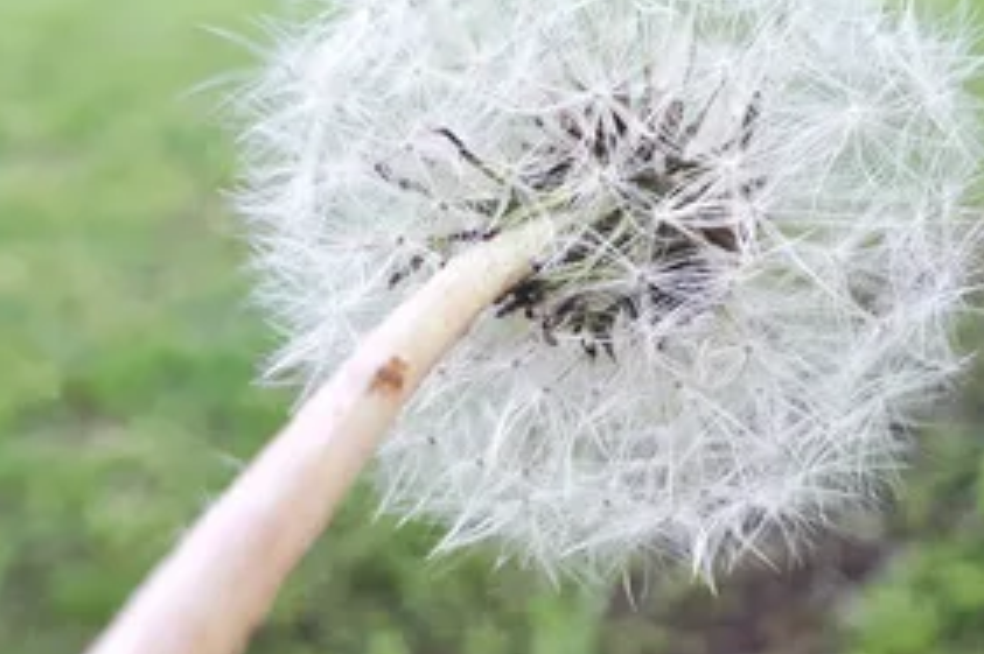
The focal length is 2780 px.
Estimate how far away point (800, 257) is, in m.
0.163
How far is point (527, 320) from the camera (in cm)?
15.7
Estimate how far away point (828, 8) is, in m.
0.163
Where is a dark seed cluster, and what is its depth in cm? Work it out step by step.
Pixel: (628, 229)
Edge pixels: (439, 250), (751, 194)
Size in the image = sqrt((751 - 439)^2 + (250 - 194)^2) = 317 px
Physical size ≈ 1.8 cm
Depth = focal length * physical size / size in the image = 2780 * 1.8 / 317 = 15.8 cm
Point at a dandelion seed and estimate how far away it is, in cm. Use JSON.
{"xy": [656, 190], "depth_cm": 15.6}
